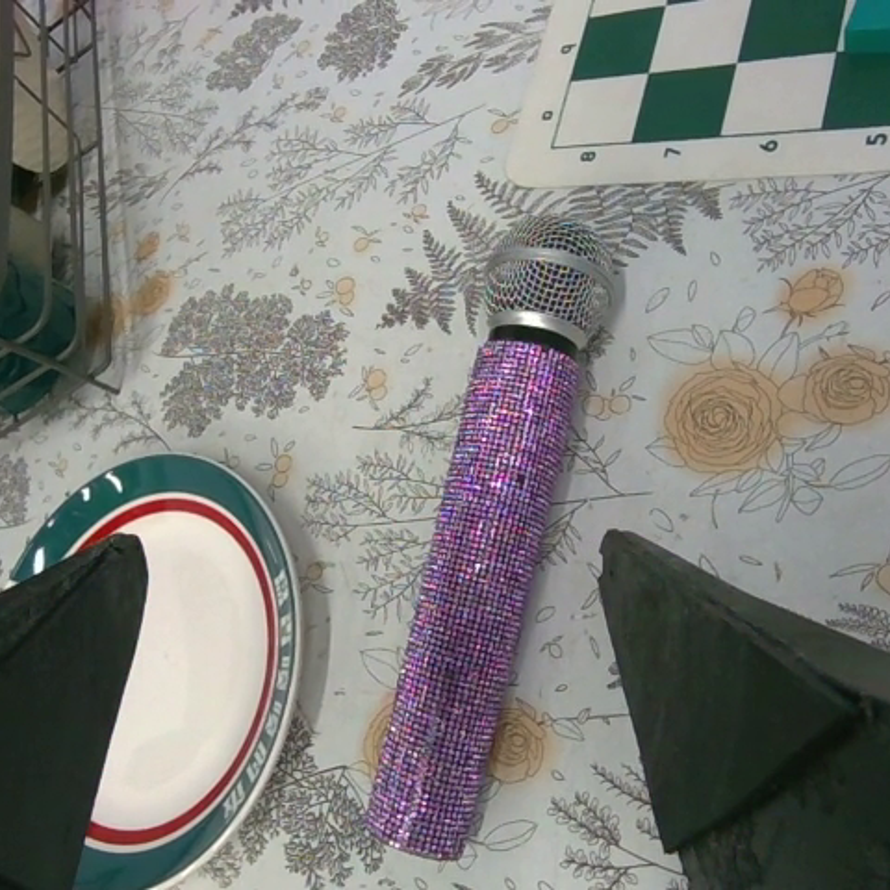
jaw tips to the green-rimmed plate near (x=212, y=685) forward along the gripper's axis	71 millimetres
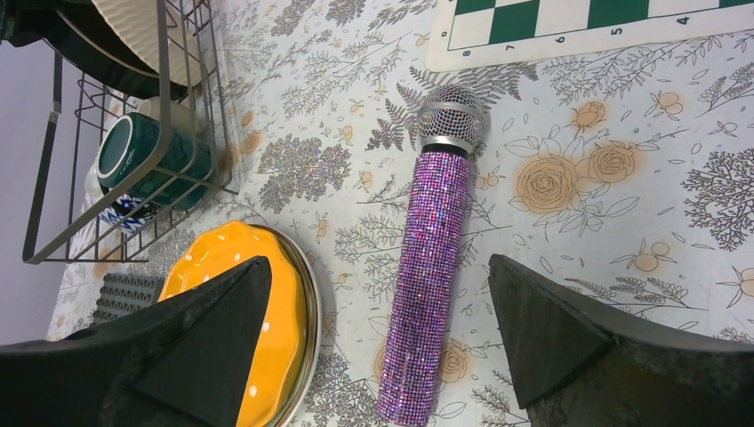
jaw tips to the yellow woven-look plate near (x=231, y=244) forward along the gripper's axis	133 millimetres
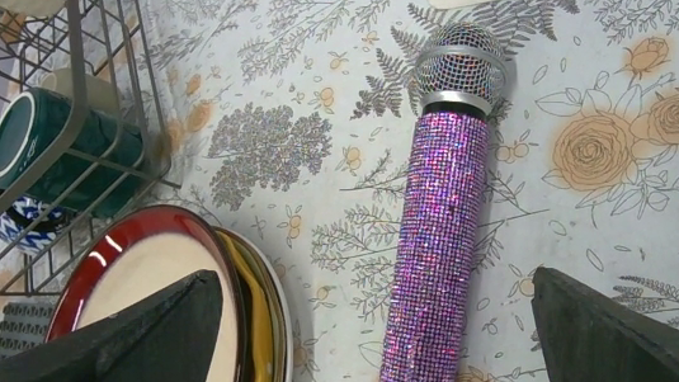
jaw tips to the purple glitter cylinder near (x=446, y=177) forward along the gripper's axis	110 millimetres
